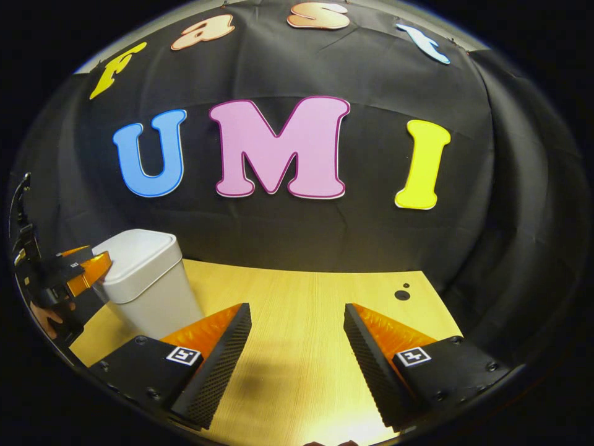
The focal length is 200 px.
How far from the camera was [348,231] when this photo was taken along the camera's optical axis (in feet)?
1.769

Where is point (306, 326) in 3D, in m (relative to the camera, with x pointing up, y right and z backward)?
(-0.293, 0.026, -0.429)

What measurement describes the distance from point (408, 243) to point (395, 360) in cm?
57.3

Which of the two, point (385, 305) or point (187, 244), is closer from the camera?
point (385, 305)

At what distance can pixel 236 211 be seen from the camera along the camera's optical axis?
1.716 ft

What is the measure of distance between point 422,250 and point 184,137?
2.691 feet

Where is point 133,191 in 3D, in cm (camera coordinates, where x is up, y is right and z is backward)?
(12.5, -53.9, -47.4)

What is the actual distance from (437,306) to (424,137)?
0.557 meters

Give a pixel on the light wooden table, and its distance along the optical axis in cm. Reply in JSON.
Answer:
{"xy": [301, 288], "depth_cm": 57.2}

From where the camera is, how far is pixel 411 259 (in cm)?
57.8

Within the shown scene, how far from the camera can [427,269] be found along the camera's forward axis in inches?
23.51

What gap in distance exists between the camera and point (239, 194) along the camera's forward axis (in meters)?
0.492

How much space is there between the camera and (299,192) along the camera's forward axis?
48.2 cm

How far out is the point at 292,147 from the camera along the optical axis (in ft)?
1.388

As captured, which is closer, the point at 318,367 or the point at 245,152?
the point at 318,367

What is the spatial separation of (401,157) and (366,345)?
1.580 ft

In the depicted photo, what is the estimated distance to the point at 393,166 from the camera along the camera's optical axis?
0.432m

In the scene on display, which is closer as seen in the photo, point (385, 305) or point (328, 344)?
point (328, 344)
